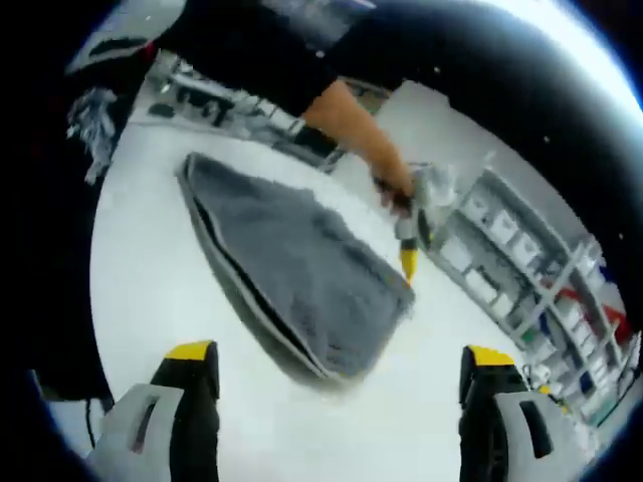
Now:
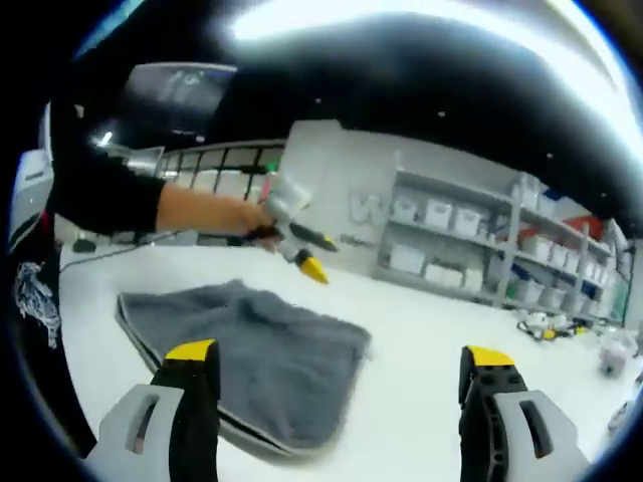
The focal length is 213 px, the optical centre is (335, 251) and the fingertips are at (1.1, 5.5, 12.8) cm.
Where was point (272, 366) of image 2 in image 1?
[326, 280]
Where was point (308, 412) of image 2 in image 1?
[348, 339]
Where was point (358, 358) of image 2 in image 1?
[400, 310]
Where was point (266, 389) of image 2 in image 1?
[316, 298]
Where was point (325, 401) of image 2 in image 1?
[364, 334]
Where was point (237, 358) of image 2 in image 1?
[295, 258]
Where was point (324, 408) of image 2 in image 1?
[362, 340]
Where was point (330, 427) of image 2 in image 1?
[361, 362]
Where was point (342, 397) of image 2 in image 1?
[379, 337]
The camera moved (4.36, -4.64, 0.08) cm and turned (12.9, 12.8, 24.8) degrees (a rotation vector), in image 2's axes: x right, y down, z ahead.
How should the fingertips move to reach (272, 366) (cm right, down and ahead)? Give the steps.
In image 1: (326, 280)
Lens distortion: too large to triangulate
Depth by eye ≈ 24.4 cm
Right of the camera ≈ -8.3 cm
Down from the camera ≈ 15.2 cm
From the fingertips = (right, down, depth) - fingertips = (-8.3, 15.2, 24.4) - (1.1, 5.5, 12.8) = (-9.4, 9.7, 11.6) cm
Between the fingers? no
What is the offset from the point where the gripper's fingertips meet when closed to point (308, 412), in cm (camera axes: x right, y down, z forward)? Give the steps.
In image 1: (348, 339)
Lens distortion: too large to triangulate
Depth by eye ≈ 17.6 cm
Right of the camera ≈ -2.8 cm
Down from the camera ≈ 17.0 cm
From the fingertips = (right, down, depth) - fingertips = (-2.8, 17.0, 17.6) - (1.1, 5.5, 12.8) = (-3.9, 11.5, 4.8) cm
Between the fingers? no
